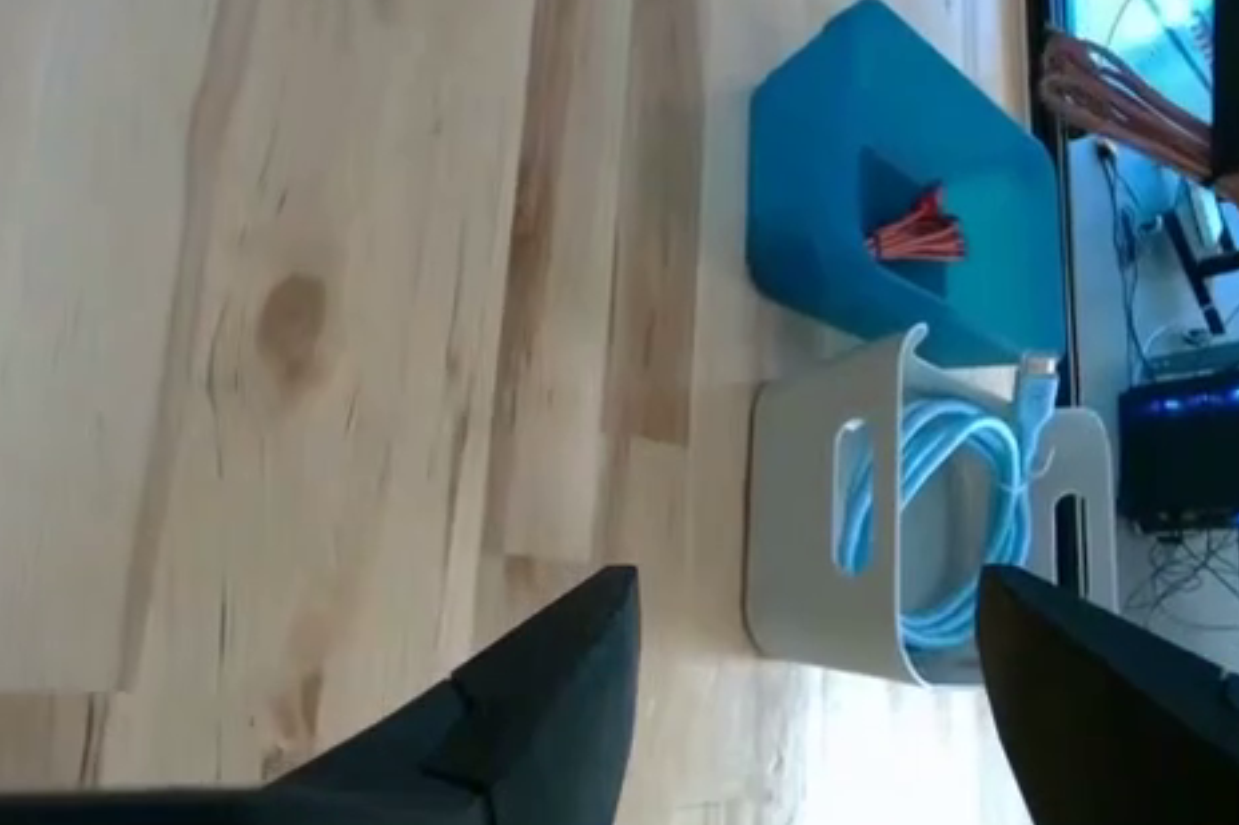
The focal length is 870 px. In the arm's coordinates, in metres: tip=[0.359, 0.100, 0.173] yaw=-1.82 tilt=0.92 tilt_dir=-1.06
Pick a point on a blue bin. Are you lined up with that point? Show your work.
Blue bin: pixel (927, 132)
Where the gripper would land, going straight down: (322, 622)
Error right in the image ≈ 0.262 m
Error up in the image ≈ 0.255 m
Image right, in the arm's axes = (cos(yaw), sin(yaw)) = (cos(-1.82), sin(-1.82)) = (-0.247, -0.969)
Image up, in the arm's axes = (-sin(yaw), cos(yaw)) = (0.969, -0.247)
Move = error right · image right + error up · image up = 0.262 · (-0.247, -0.969) + 0.255 · (0.969, -0.247) = (0.182, -0.317) m
Target = tip + move = (0.359, 0.100) + (0.182, -0.317) = (0.541, -0.217) m
Distance to move = √(0.182² + (-0.317)²) = 0.366 m
Lined up (within 0.02 m)? 0.366 ≥ 0.02, so no
